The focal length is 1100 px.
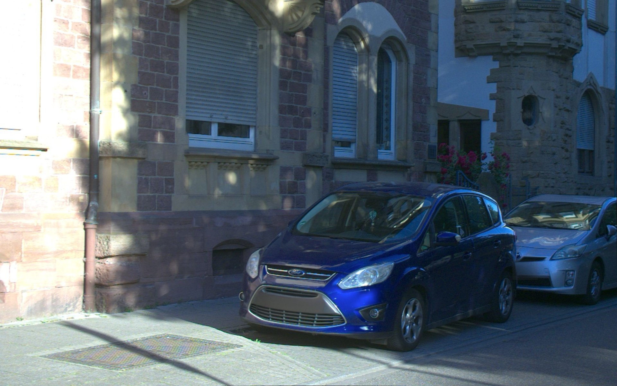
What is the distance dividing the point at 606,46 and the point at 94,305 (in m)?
18.3

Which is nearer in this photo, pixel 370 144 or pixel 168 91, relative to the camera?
pixel 168 91

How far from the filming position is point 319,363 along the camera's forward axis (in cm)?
1023

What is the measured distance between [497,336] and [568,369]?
2.30 meters

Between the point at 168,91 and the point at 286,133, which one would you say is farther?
the point at 286,133

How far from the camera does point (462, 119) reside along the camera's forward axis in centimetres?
2489

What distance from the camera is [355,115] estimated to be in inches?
683

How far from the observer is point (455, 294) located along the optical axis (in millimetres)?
11420

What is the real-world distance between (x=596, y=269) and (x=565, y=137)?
10.2 metres

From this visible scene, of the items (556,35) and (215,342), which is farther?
(556,35)

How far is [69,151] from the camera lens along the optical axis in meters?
11.9

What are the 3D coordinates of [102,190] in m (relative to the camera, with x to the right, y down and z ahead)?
(-2.27, 0.02, 12.25)

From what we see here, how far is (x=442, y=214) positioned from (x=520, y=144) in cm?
1324

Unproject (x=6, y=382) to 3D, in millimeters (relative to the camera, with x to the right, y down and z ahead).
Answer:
(-2357, 1510, 8646)

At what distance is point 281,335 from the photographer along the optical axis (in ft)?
34.3

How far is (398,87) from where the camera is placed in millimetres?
18791

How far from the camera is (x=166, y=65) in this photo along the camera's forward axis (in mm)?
12839

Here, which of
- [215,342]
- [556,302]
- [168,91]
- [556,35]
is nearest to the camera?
[215,342]

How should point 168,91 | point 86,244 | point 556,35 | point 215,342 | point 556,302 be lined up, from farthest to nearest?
point 556,35, point 556,302, point 168,91, point 86,244, point 215,342

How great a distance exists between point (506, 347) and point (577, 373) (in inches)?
75.0

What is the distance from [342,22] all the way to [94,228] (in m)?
6.09

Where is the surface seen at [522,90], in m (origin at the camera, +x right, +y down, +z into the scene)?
(4.73, -2.15, 24.17)

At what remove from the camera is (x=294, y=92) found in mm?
15060
